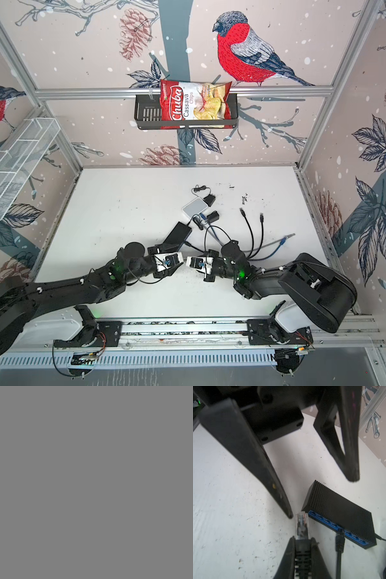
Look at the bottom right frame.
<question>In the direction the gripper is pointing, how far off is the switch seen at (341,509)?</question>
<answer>about 10.1 cm</answer>
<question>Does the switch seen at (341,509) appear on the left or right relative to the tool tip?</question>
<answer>right</answer>
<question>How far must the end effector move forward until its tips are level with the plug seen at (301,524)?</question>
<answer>about 0.7 cm</answer>
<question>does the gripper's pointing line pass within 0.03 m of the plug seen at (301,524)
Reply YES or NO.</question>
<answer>YES</answer>
